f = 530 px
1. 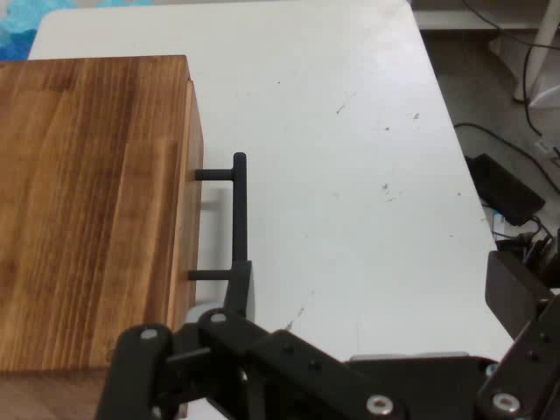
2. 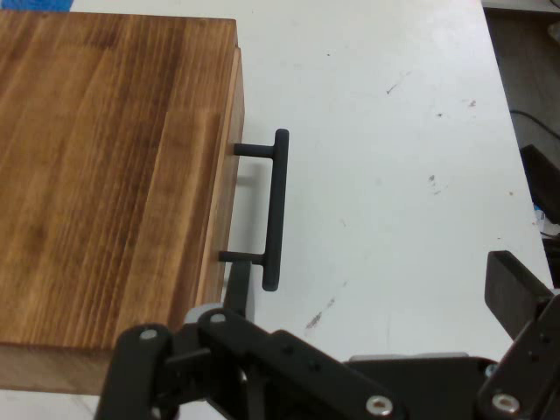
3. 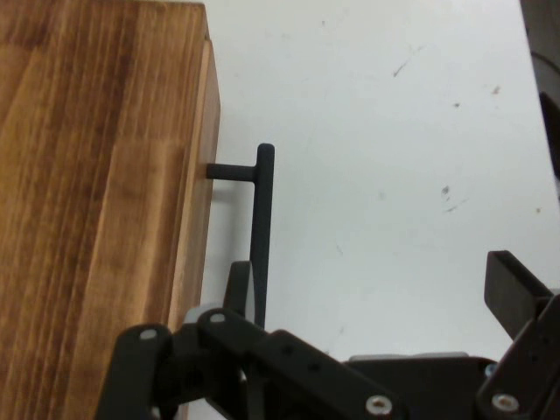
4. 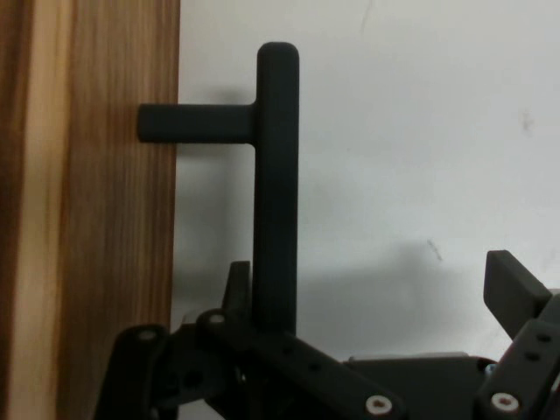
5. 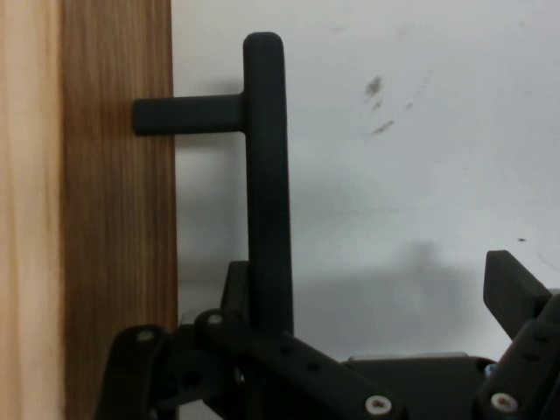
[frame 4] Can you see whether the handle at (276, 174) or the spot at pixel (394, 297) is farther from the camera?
Farther: the spot at pixel (394, 297)
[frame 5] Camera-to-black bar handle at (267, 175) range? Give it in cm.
Looks like 18.5 cm.
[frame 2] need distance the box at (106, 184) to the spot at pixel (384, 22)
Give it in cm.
roughly 49.8 cm
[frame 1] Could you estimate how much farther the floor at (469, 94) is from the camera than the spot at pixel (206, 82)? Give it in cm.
About 83.5 cm.
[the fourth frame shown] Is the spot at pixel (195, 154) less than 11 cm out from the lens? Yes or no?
no
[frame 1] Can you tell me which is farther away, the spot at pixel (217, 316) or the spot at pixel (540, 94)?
Farther: the spot at pixel (540, 94)
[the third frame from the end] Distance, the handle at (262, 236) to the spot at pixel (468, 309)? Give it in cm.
That's roughly 19.3 cm.
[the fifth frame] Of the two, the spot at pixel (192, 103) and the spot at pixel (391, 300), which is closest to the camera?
The spot at pixel (192, 103) is nearer.
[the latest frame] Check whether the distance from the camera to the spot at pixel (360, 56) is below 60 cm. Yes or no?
yes
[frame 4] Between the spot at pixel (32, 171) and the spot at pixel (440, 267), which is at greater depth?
Looks like the spot at pixel (440, 267).
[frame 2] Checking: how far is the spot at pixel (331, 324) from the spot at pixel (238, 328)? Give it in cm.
It comes to 38.9 cm.
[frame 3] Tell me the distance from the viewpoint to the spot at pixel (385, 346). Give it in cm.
Around 44.5 cm.
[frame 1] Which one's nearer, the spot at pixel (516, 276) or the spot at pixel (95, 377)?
It looks like the spot at pixel (516, 276) is nearer.
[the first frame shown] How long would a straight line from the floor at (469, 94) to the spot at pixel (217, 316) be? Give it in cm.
I'd say 160.5 cm.
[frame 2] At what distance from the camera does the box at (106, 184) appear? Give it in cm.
That's 42.5 cm.
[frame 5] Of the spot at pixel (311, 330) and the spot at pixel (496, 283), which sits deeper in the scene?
The spot at pixel (311, 330), I'd say.
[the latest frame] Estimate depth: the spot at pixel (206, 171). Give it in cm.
Close to 25.6 cm.
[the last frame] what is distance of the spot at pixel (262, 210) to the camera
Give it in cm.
Its depth is about 18.3 cm.
